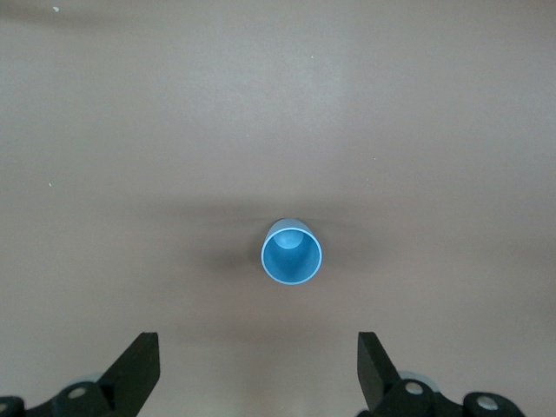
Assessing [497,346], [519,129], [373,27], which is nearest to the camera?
[373,27]

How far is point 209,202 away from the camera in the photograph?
1.711 ft

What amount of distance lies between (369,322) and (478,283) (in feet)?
0.642

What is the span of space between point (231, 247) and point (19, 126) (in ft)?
1.168

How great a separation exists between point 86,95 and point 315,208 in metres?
0.374

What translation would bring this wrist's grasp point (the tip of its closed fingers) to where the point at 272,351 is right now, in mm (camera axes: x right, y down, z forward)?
(-4, 181, 424)

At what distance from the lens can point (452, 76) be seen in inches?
19.14

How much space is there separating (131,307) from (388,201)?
0.456 metres

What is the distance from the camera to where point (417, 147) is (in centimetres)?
51.0

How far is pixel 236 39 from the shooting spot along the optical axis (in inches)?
18.35

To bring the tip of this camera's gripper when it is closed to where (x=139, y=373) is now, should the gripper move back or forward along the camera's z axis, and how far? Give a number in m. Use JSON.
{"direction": "back", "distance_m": 0.035}

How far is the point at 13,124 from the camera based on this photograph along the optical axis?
1.592 ft

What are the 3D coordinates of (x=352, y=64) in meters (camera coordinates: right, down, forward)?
(0.102, -0.211, 0.479)

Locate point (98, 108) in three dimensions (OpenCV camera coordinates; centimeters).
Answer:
(-26.3, -15.1, 48.3)

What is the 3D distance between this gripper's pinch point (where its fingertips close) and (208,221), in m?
0.381

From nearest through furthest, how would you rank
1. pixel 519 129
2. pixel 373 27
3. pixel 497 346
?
pixel 373 27
pixel 519 129
pixel 497 346

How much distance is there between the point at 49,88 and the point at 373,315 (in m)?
0.611

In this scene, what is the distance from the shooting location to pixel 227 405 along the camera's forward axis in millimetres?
612

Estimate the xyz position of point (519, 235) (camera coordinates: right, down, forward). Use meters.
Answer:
(0.394, 0.039, 0.550)

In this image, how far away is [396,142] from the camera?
507 millimetres

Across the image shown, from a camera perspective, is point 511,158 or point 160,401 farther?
point 160,401

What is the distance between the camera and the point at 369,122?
19.65 inches

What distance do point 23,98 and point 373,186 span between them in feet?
1.728

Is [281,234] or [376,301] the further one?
[376,301]

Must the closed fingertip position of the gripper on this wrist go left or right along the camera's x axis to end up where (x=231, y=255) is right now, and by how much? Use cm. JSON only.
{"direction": "left", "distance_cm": 6.9}

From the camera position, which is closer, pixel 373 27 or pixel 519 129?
pixel 373 27

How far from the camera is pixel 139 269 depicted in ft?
1.786
